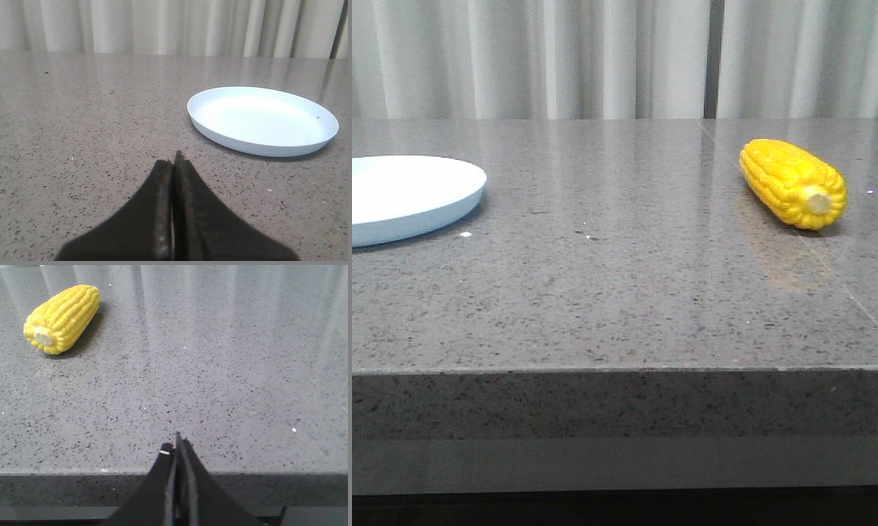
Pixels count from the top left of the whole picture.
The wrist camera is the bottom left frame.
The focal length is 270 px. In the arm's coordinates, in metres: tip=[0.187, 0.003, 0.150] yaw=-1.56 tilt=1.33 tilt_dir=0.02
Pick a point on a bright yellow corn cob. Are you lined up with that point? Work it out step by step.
Bright yellow corn cob: pixel (63, 318)
Where the gripper would land if lowered vertically: (185, 518)
Gap right in the picture ~ -0.114 m
Gap up in the picture ~ 0.189 m
Picture right, in the arm's axes = (cos(yaw), sin(yaw)) = (cos(-1.56), sin(-1.56)) = (0.011, -1.000)
Picture up, in the arm's axes = (-sin(yaw), cos(yaw)) = (1.000, 0.011)
Move = gap right * picture right + gap up * picture up = -0.114 * (0.011, -1.000) + 0.189 * (1.000, 0.011) = (0.188, 0.116) m
Target = tip + move = (0.187, 0.003) + (0.188, 0.116) = (0.375, 0.119) m
Length of the move = sqrt(0.188**2 + 0.116**2) = 0.221 m
Lined up (within 0.02 m)? 0.221 >= 0.02, so no
